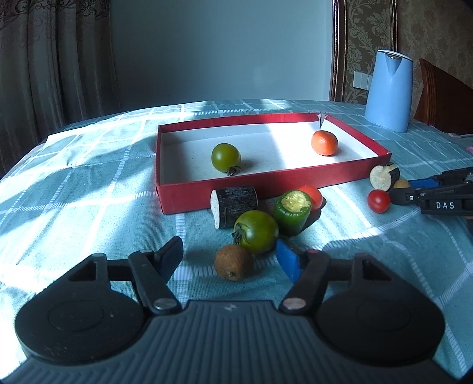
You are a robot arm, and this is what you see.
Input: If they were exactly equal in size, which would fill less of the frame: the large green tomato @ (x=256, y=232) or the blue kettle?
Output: the blue kettle
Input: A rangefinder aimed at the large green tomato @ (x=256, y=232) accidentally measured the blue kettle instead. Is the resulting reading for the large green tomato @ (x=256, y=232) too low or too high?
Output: too high
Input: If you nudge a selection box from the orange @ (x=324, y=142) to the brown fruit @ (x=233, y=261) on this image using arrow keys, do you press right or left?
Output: left
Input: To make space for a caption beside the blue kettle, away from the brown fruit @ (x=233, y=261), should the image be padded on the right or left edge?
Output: right
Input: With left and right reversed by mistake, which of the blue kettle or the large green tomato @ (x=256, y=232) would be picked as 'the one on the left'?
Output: the blue kettle
